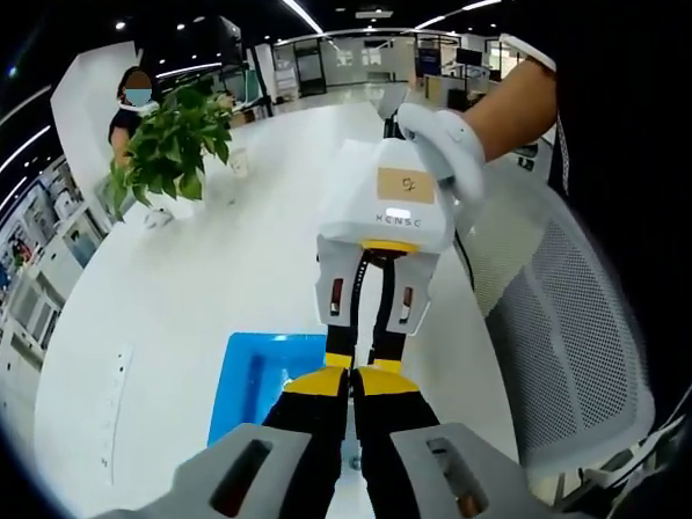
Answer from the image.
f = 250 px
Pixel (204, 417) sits 8.8 in from the camera.
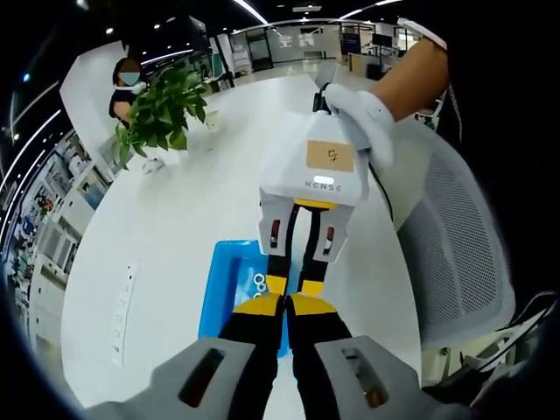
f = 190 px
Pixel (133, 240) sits 15.5 in from the camera.
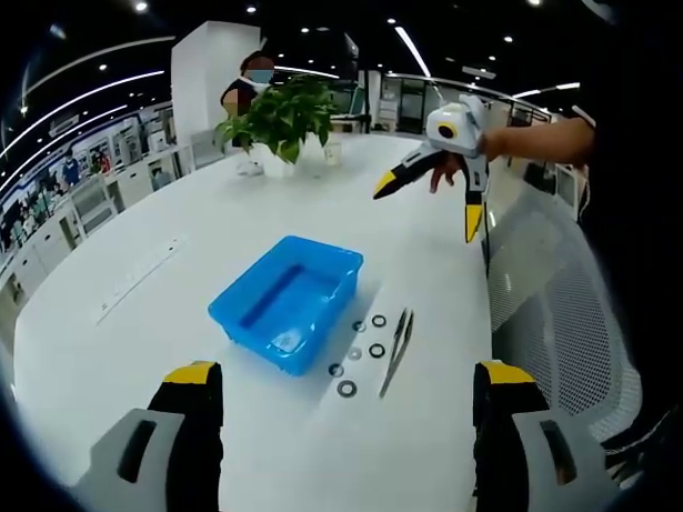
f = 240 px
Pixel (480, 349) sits 9.2 in from the camera.
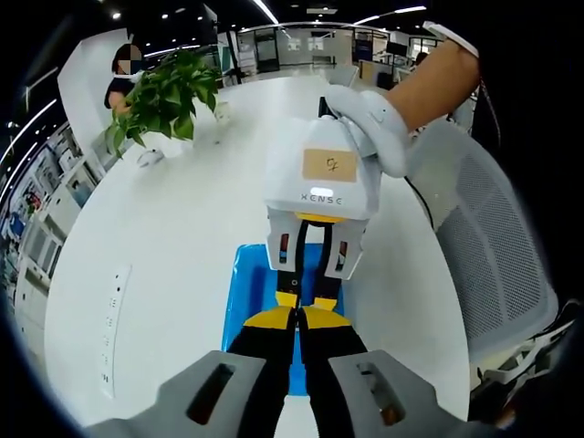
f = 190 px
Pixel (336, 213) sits 3.6 in from the camera.
